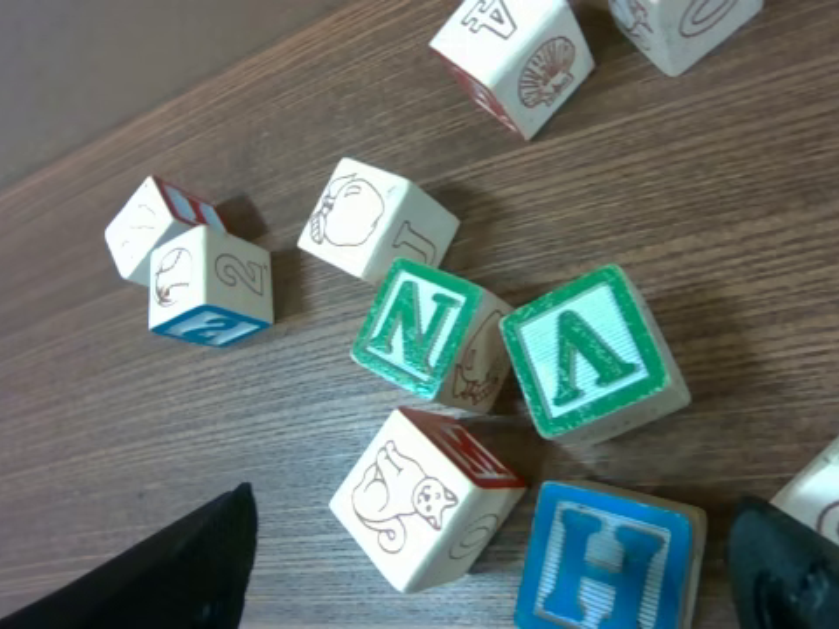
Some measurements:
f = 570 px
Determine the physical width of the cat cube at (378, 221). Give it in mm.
40 mm.
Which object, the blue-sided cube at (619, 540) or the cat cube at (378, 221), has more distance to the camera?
The cat cube.
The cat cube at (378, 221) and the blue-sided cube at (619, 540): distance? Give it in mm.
99 mm.
